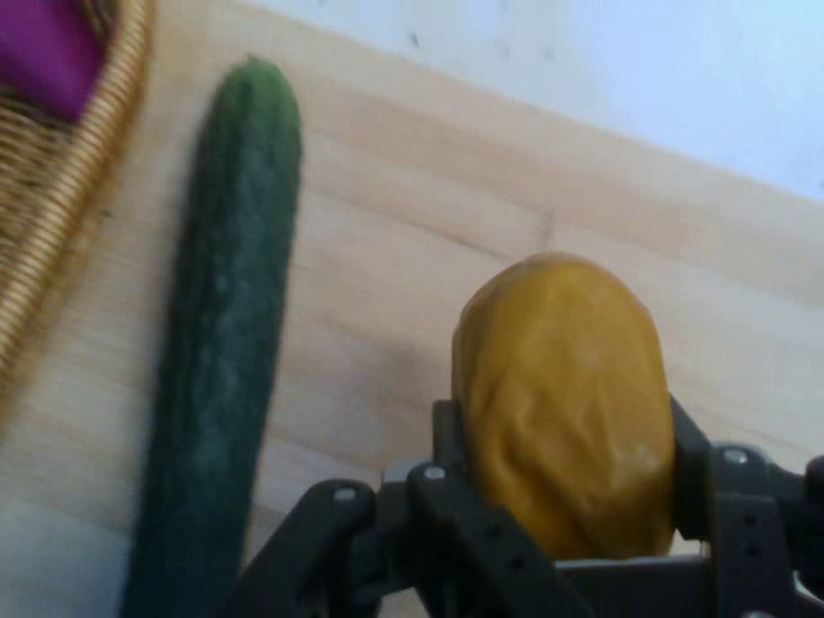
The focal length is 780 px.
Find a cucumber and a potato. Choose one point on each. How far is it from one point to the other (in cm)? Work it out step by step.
Cucumber: at (225, 346), depth ~ 26.7 cm
Potato: at (565, 399), depth ~ 15.2 cm
Gap in the image plane ~ 9.4 cm
Depth gap = 26.7 - 15.2 = 11.5 cm
Straight-line distance = sqrt(gap in the image plane**2 + depth gap**2) = sqrt(9.4**2 + 11.5**2) = 14.9 cm
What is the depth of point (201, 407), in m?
0.259
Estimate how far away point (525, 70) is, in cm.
35.1
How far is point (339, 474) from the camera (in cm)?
29.6
